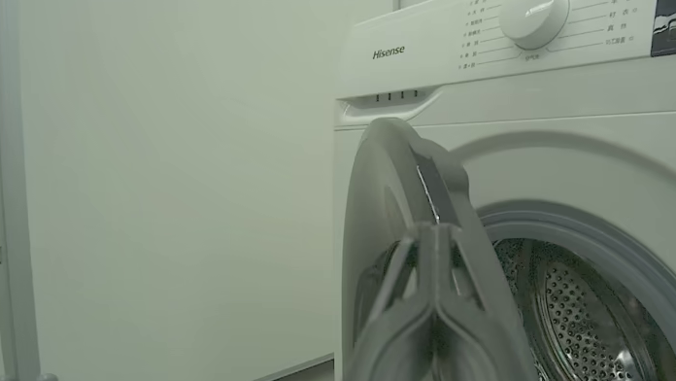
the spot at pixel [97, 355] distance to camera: 110.1 cm
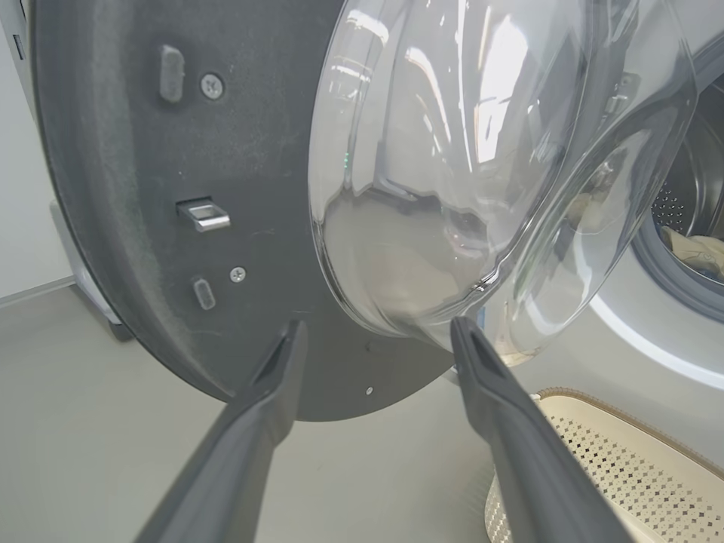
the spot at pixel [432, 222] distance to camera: 14.5 cm
